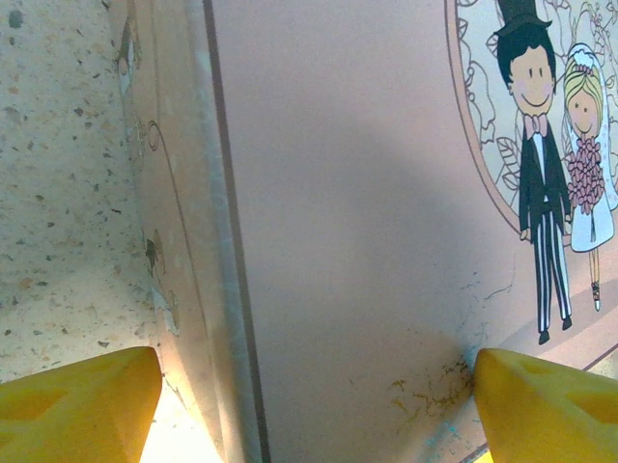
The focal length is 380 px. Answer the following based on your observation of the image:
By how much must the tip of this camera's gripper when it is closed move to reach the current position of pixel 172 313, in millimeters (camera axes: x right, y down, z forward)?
(-39, -11, 11)

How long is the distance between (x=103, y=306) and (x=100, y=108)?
2.57 inches

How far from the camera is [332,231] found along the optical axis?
72mm

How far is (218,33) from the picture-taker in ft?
0.200

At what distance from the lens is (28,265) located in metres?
0.112

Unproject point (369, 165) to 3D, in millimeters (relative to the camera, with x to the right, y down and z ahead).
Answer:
(12, -13, 75)

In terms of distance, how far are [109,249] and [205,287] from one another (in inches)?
2.71

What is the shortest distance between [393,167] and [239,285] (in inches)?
1.56

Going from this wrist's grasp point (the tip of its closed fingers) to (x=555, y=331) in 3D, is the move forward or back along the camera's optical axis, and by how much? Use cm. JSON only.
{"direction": "forward", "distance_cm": 2.1}

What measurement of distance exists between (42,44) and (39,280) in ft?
0.237

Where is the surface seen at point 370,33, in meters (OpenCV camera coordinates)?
(0.012, -0.040, 0.075)

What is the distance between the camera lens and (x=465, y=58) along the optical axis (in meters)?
0.091

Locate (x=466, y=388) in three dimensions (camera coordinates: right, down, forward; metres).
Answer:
(0.038, 0.038, 0.091)

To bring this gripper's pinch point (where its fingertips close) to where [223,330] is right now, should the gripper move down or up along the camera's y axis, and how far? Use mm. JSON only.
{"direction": "up", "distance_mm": 17}

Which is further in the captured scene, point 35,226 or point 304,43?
point 35,226

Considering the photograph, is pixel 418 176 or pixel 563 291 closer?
pixel 418 176

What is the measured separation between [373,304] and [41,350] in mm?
104

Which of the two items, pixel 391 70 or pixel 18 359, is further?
pixel 18 359

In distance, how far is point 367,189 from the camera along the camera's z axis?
0.246 feet

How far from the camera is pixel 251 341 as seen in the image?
0.064 metres

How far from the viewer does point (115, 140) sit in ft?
0.411

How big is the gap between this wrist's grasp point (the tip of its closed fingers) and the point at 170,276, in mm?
45

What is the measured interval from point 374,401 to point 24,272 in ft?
0.352

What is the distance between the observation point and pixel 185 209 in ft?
0.255

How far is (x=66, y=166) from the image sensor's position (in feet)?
0.386
